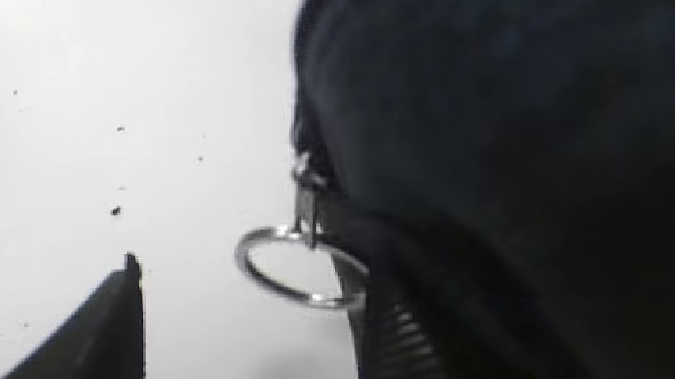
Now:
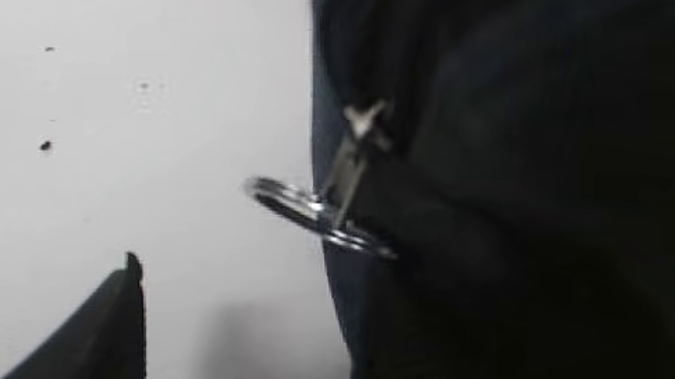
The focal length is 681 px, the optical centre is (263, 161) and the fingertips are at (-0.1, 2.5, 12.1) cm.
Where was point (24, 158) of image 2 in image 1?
[96, 221]
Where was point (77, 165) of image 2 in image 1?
[140, 227]
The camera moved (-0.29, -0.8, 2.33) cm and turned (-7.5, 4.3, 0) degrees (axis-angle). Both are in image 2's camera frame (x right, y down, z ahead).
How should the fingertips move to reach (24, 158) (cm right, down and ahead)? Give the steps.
Same point in image 1: (96, 221)
Lens distortion: small
Without the rotation = (96, 221) rotated by (7.5, -4.3, 0) degrees = (41, 132)
Parallax in y = 132 - 158 = -26 px
Pixels from centre = 132 - 161 = -29 px
Depth = (focal length * move down - pixels from centre * move ahead) / parallax = (681 * (-0.8) - (-29) * 2.33) / (-26) = (-544.8 - (-67.57)) / (-26) = -477.23 / (-26) = 18.4 cm
Right of the camera = (x - centre x) * depth / focal length = (24 - 263) * 18.4 / 681 = -6.5 cm
Down from the camera = (y - centre y) * depth / focal length = (158 - 161) * 18.4 / 681 = -0.1 cm
From the fingertips = (right, down, depth) - fingertips = (-6.5, -0.1, 18.4) - (-0.1, 2.5, 12.1) = (-6.4, -2.6, 6.3) cm
Is that point where the fingertips would close? no
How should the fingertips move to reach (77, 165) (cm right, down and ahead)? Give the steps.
Same point in image 1: (140, 227)
Lens distortion: small
Without the rotation = (140, 227) rotated by (7.5, -4.3, 0) degrees = (87, 138)
Parallax in y = 138 - 165 = -27 px
Pixels from centre = 138 - 161 = -23 px
Depth = (focal length * move down - pixels from centre * move ahead) / parallax = (681 * (-0.8) - (-23) * 2.33) / (-27) = (-544.8 - (-53.59)) / (-27) = -491.21 / (-27) = 18.2 cm
Right of the camera = (x - centre x) * depth / focal length = (77 - 263) * 18.2 / 681 = -5.0 cm
Down from the camera = (y - centre y) * depth / focal length = (165 - 161) * 18.2 / 681 = 0.1 cm
From the fingertips = (right, down, depth) - fingertips = (-5.0, 0.1, 18.2) - (-0.1, 2.5, 12.1) = (-4.9, -2.4, 6.1) cm
Is that point where the fingertips would close? no
